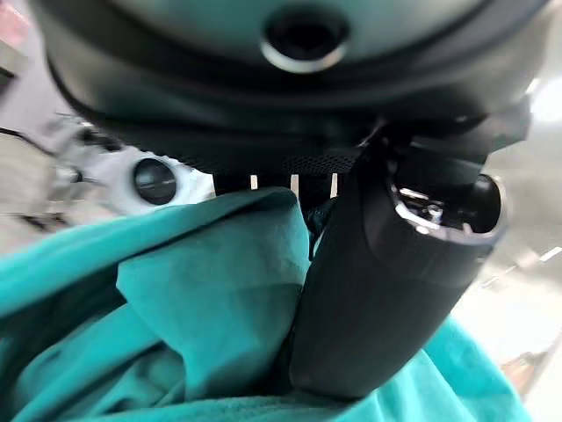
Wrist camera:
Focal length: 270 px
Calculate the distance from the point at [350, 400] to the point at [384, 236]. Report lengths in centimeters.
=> Around 5.7cm
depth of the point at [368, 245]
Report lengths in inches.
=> Around 2.5in
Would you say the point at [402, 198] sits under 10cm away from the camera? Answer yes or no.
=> Yes
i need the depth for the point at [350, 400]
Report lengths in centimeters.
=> Around 8.3cm
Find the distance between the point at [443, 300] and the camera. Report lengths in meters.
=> Around 0.064m
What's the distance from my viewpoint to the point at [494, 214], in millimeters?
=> Around 63mm
